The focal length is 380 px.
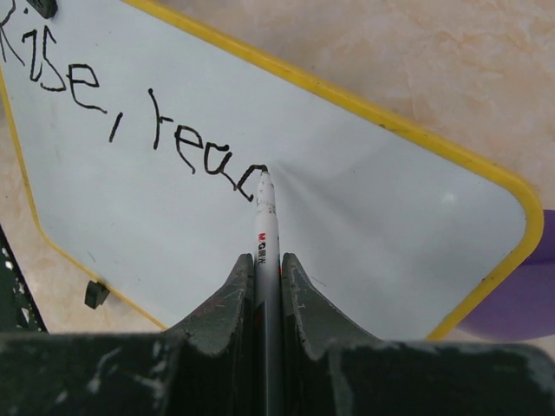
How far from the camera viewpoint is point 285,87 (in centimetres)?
17.0

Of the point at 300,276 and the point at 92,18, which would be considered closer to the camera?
the point at 300,276

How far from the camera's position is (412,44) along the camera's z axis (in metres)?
0.396

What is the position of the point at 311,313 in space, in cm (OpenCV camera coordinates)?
(0.8, 2.5, 8.7)

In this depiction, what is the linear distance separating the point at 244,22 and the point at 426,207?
36.0 cm

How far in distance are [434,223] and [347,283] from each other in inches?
2.54

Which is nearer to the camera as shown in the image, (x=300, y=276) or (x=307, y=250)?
(x=300, y=276)

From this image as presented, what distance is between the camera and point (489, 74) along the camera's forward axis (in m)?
0.377

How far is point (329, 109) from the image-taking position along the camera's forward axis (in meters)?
0.164

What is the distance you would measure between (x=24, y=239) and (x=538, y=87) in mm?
575

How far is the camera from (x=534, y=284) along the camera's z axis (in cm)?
19.6

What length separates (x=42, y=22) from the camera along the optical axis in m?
0.228

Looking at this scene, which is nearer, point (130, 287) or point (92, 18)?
point (92, 18)

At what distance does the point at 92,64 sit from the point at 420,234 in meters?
0.208

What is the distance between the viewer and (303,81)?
16.4cm

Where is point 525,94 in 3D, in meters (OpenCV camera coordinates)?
(0.247, -0.114, 0.368)

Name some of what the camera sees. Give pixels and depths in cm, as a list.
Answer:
- white marker pen (265, 221): 15.2 cm
- board (383, 217): 17.7 cm

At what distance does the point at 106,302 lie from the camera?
39.8 centimetres
